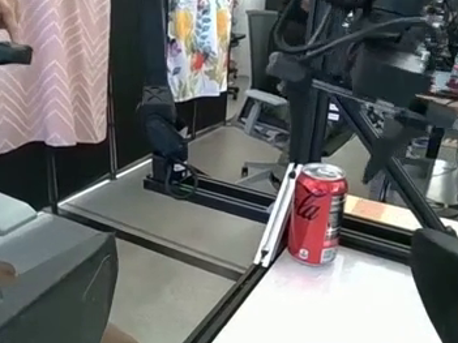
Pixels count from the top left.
What's the red can at (321, 191)'s width? [inches] Around 2.5 inches
How long is the red can at (321, 191)? [inches] Around 5.1 inches
What's the depth of the red can at (321, 191) in this frame? [inches] Around 19.9 inches
